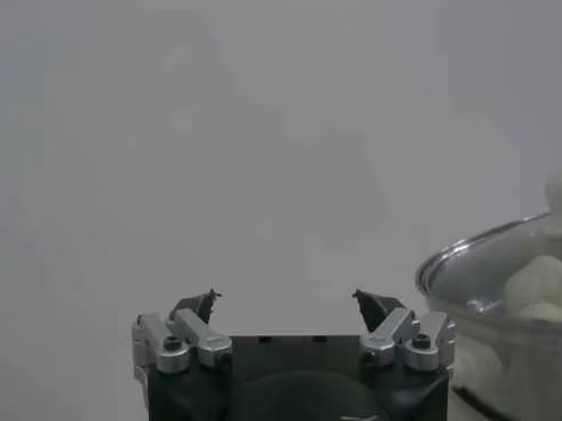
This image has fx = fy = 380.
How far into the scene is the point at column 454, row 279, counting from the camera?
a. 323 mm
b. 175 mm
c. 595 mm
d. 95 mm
a. 323 mm
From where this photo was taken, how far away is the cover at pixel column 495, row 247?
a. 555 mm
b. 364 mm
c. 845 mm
b. 364 mm
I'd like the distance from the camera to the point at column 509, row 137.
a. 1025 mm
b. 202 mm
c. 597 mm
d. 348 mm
c. 597 mm
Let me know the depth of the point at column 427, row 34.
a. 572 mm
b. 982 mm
a. 572 mm
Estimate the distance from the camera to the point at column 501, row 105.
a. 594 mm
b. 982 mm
a. 594 mm
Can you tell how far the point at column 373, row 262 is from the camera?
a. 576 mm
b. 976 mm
a. 576 mm
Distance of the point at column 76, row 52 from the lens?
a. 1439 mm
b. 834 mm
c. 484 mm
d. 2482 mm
c. 484 mm
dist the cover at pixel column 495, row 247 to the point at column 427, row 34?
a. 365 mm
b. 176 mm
a. 365 mm
